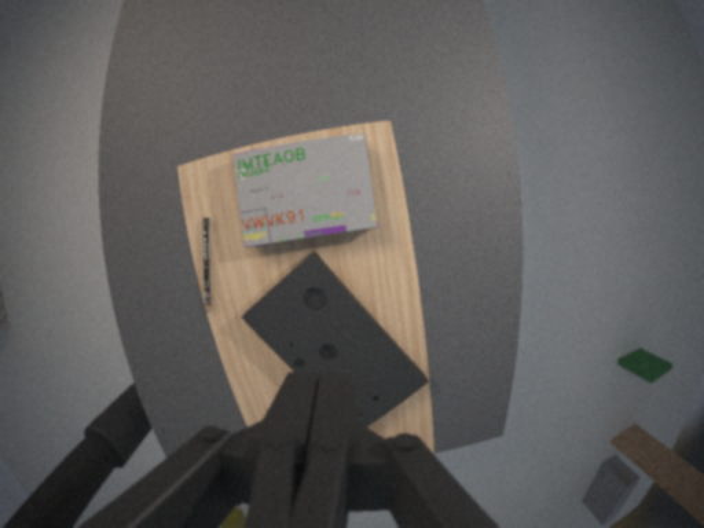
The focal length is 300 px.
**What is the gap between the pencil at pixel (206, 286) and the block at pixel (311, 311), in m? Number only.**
0.040

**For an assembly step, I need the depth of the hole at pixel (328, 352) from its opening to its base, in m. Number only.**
0.007

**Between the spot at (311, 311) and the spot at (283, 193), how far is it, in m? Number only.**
0.117

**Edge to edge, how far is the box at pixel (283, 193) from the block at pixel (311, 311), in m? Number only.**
0.015

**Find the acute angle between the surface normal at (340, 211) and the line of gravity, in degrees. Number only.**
0

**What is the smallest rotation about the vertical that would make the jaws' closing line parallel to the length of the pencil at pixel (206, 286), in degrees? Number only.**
87

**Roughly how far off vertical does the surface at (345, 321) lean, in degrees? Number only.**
90

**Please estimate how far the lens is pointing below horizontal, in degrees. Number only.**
81

